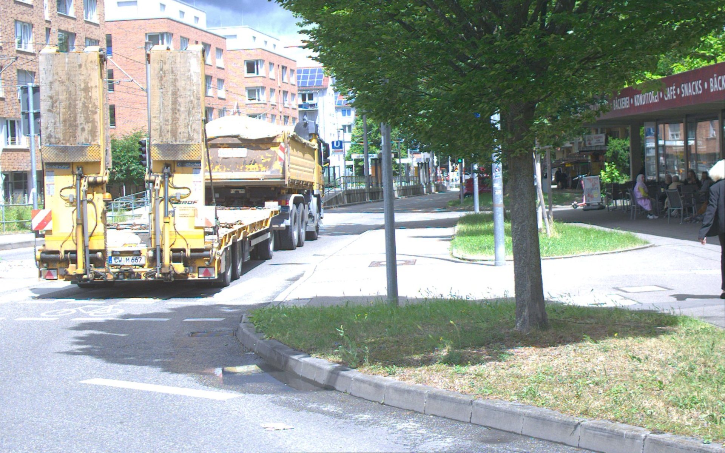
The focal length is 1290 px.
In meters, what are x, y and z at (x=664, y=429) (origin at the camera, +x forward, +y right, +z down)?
(7.47, 1.76, 1.19)

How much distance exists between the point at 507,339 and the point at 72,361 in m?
4.13

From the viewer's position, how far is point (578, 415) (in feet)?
25.9

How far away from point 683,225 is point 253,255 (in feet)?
46.6

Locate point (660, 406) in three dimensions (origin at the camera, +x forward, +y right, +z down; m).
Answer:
(8.12, 1.88, 1.15)

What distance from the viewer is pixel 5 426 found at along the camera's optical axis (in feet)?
29.6

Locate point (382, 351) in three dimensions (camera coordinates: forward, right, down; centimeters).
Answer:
(1092, 19, 109)

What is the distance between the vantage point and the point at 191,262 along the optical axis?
58.2 ft

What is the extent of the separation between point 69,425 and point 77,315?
7.73 metres

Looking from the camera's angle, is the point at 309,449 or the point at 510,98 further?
the point at 510,98

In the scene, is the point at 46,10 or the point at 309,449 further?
the point at 46,10

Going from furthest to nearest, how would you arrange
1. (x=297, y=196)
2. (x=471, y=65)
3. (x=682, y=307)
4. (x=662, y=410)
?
(x=297, y=196) > (x=682, y=307) > (x=471, y=65) > (x=662, y=410)

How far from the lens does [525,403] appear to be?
8348mm

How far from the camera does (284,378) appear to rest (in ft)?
36.6

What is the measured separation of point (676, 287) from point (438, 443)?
982cm

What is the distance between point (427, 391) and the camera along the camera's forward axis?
9.13 m

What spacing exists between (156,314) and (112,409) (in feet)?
22.9

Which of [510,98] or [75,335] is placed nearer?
[510,98]

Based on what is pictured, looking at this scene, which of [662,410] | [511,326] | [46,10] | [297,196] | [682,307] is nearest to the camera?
[662,410]

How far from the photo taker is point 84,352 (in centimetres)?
1273

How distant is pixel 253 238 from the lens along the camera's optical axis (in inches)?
841

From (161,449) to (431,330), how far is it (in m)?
4.64

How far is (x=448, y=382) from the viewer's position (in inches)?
371
